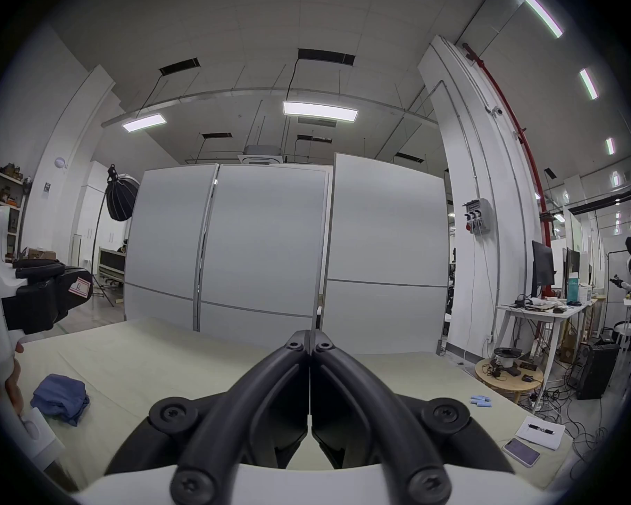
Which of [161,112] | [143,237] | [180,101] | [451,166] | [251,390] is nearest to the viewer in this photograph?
[251,390]

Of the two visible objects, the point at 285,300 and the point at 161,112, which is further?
the point at 161,112

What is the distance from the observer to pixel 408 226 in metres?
1.613

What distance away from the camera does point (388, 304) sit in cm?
152.9

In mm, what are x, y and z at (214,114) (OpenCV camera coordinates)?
(-3260, -4480, 4840)

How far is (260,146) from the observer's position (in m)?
4.191

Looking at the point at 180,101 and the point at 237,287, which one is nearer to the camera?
the point at 237,287

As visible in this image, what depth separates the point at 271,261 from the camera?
4.972 ft

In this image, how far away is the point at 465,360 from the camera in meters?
1.640

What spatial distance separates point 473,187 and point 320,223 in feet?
6.829

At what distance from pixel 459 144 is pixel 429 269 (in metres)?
2.053

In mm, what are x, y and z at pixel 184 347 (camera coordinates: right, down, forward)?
(-680, 499, 809)

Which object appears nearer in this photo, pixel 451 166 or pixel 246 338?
pixel 246 338

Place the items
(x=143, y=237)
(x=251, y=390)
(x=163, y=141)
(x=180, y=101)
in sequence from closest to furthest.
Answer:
1. (x=251, y=390)
2. (x=143, y=237)
3. (x=180, y=101)
4. (x=163, y=141)

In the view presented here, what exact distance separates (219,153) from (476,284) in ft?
30.180

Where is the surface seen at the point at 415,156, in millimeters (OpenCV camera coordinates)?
(3823, -3612, 6320)

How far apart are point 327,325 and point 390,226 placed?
0.963m

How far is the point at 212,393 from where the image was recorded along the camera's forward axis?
1.720 ft

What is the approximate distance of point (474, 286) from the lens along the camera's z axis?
71.14 inches

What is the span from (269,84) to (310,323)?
5303 millimetres

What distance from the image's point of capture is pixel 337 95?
3.157 meters

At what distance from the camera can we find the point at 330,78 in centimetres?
350.4

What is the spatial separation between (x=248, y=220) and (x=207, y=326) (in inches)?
37.59
